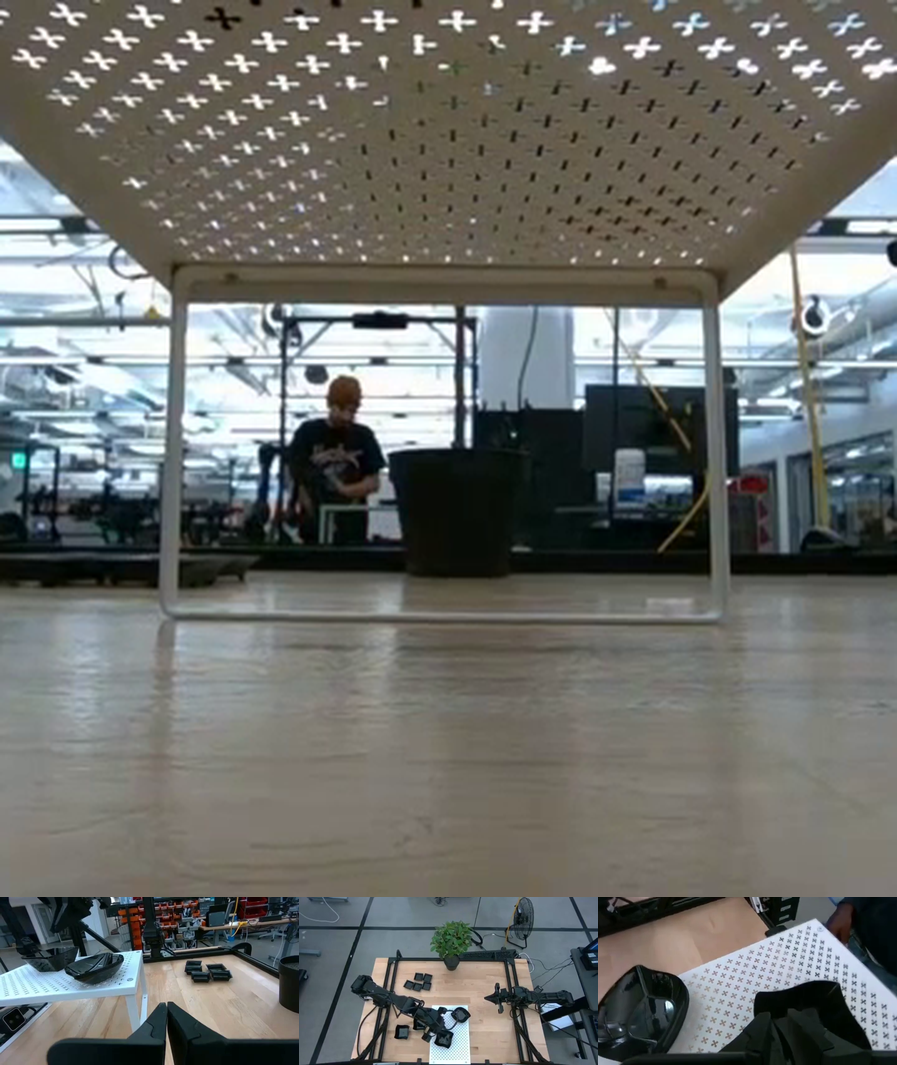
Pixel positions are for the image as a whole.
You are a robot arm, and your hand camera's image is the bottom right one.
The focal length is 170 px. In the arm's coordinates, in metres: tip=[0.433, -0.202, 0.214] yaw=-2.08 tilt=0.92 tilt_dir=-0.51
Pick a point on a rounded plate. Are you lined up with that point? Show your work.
Rounded plate: pixel (637, 1015)
Going straight down, the gripper lands at: (771, 1044)
Offset right in the image ≈ -0.123 m
Offset up in the image ≈ 0.018 m
Image right, in the arm's axes = (cos(yaw), sin(yaw)) = (cos(-2.08), sin(-2.08)) = (-0.487, -0.873)
Image up, in the arm's axes = (-sin(yaw), cos(yaw)) = (0.873, -0.487)
Move = offset right × image right + offset up × image up = -0.123 × (-0.487, -0.873) + 0.018 × (0.873, -0.487) = (0.076, 0.099) m
Goal = tip + move = (0.433, -0.202) + (0.076, 0.099) = (0.509, -0.103) m
Distance to move = √(0.076² + 0.099²) = 0.125 m
Lined up (within 0.02 m)? 0.125 ≥ 0.02, so no
